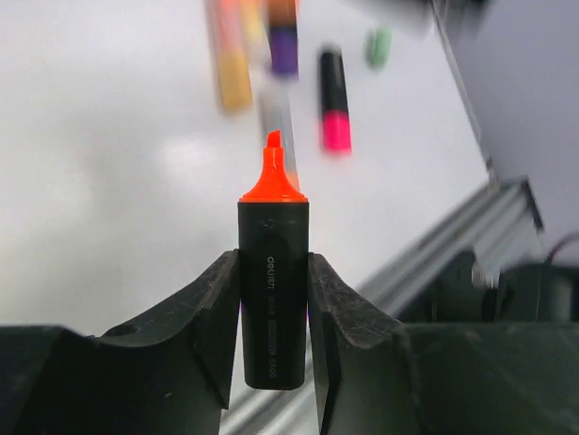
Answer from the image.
[INFO] depth reading for the spot at pixel [177, 412]: 6.4 cm
[INFO] lens-to-pink-capped at pixel [334, 104] distance: 34.1 cm
[INFO] farthest of the spot at pixel [492, 230] and the spot at pixel [269, 153]: the spot at pixel [492, 230]
